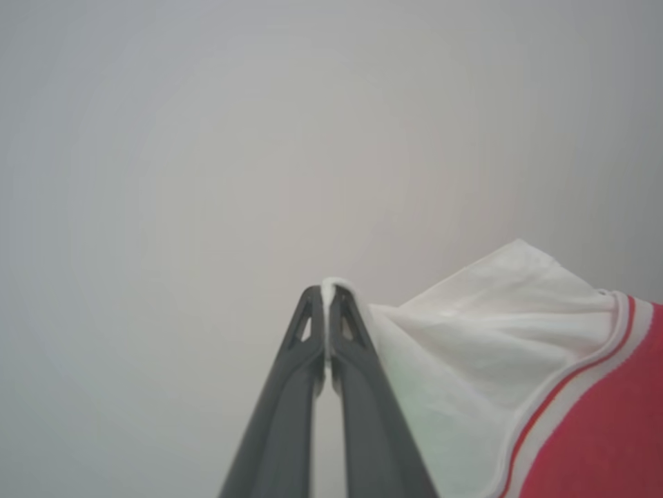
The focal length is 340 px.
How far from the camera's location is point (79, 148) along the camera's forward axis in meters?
0.372

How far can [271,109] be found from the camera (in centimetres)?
40.5

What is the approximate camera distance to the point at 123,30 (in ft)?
1.221

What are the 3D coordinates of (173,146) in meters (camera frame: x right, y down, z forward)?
(-0.184, -0.119, 0.389)

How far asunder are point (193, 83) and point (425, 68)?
0.293 metres

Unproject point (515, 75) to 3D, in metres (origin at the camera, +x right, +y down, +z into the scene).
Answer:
(0.253, -0.238, 0.454)

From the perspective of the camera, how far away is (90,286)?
38.4 cm

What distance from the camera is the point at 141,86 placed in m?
0.378

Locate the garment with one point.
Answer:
(498, 346)

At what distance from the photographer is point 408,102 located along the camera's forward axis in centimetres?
43.6

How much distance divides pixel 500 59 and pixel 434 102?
0.380 ft

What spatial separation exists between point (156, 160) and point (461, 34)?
1.396 feet

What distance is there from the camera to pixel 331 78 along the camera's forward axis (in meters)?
0.418

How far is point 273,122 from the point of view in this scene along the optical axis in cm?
40.7

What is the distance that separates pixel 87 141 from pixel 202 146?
12.5 centimetres
